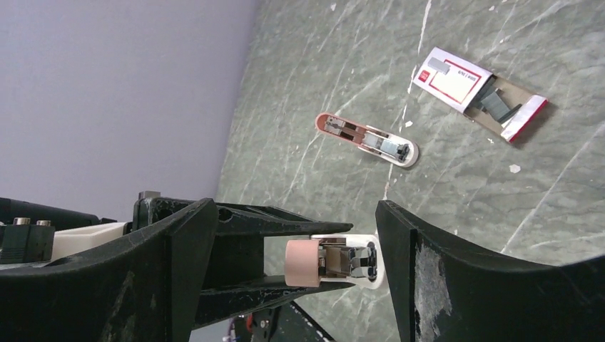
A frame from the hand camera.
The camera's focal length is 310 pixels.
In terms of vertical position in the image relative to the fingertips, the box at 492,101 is further up.
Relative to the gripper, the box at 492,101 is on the right.
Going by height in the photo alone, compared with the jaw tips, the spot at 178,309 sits lower.
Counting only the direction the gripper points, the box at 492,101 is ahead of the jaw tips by 0.122 meters.
